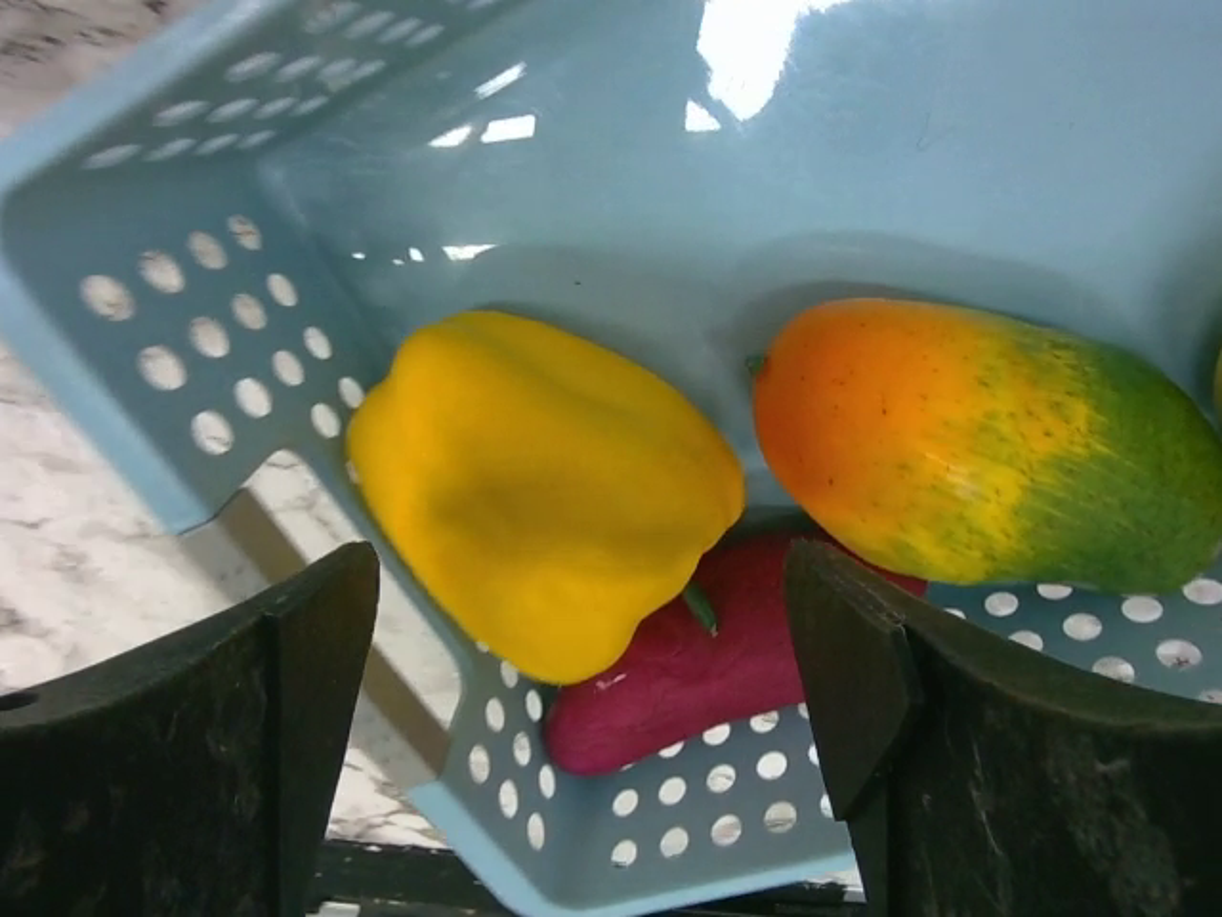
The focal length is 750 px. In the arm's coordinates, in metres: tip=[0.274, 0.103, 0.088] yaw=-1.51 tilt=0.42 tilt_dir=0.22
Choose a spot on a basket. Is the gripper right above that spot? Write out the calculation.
Basket: at (294, 182)
Going straight down, the gripper lands at: (587, 509)
Offset right in the picture ≈ -0.078 m
Offset up in the picture ≈ 0.062 m
Picture right, in the arm's axes = (cos(yaw), sin(yaw)) = (cos(-1.51), sin(-1.51)) = (0.061, -0.998)
Picture up, in the arm's axes = (-sin(yaw), cos(yaw)) = (0.998, 0.061)
Move = offset right * picture right + offset up * picture up = -0.078 * (0.061, -0.998) + 0.062 * (0.998, 0.061) = (0.057, 0.082) m
Goal = tip + move = (0.274, 0.103) + (0.057, 0.082) = (0.331, 0.185) m
Distance to move = sqrt(0.057^2 + 0.082^2) = 0.100 m
Lined up (within 0.02 m)? 0.100 >= 0.02, so no
